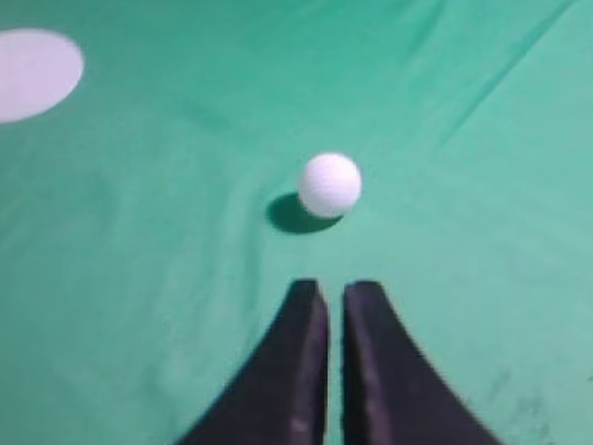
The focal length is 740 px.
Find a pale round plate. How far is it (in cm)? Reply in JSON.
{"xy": [14, 75], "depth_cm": 63.0}
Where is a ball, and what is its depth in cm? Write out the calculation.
Pixel: (329, 184)
Opposite edges: (330, 154), (330, 217)
Size in the image = 217 - 154 = 63 px
True size ≈ 3.8 cm
Distance from the camera = focal length · true size / size in the image = 740 · 3.8 / 63 = 44.6 cm
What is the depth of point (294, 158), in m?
0.517
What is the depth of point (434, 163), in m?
0.497
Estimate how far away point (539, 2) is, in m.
0.649
